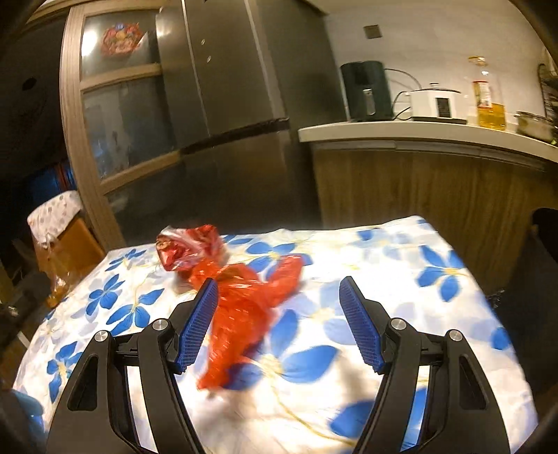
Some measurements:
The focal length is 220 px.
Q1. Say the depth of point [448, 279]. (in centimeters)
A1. 19.8 centimeters

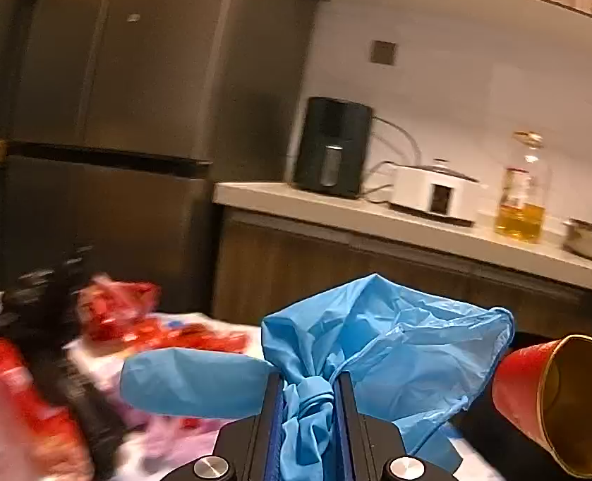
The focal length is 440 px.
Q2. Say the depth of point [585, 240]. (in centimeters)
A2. 113.0 centimeters

